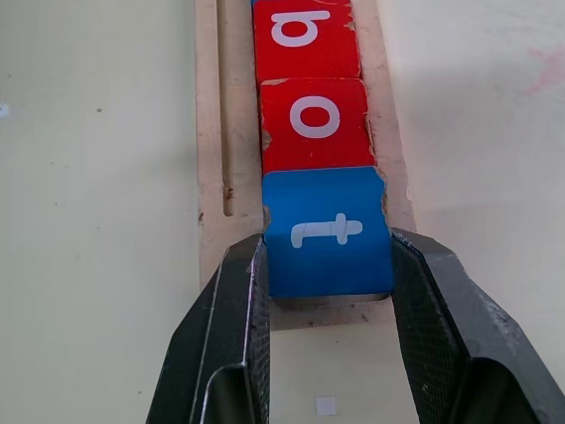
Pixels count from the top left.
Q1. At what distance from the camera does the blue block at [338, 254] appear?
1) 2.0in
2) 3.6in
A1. 2)

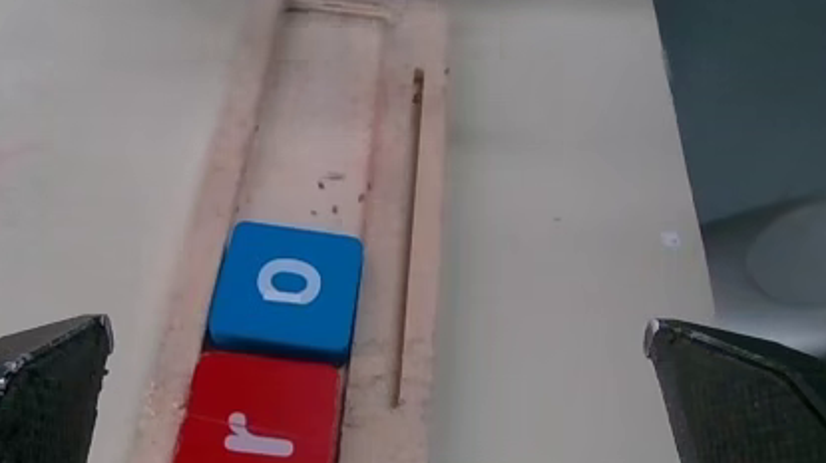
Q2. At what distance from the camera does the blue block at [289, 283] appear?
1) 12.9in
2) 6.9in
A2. 2)

